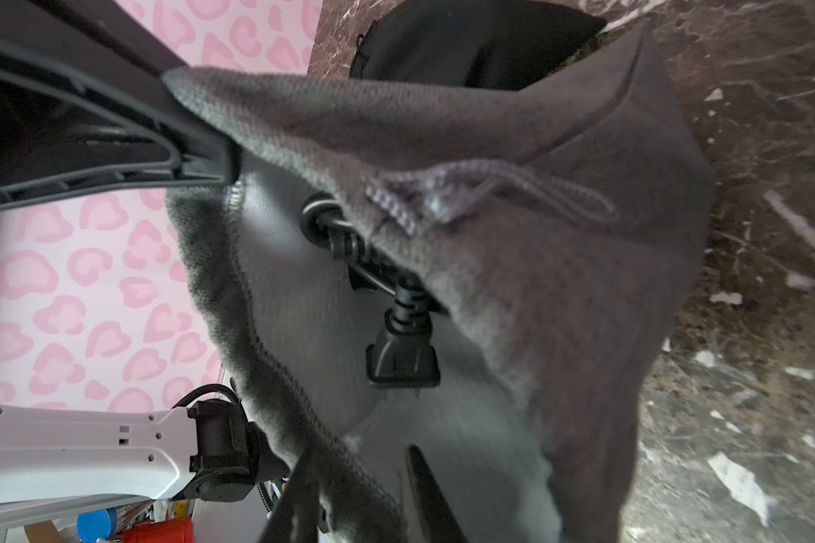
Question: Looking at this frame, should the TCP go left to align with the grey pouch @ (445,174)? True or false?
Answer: false

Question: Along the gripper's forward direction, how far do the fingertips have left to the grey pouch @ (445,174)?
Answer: That'd be 7 mm.

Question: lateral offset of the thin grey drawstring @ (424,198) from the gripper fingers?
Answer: Best guess: 12 mm to the right.

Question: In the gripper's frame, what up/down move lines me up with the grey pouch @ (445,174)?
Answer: The gripper should go 70 mm up.

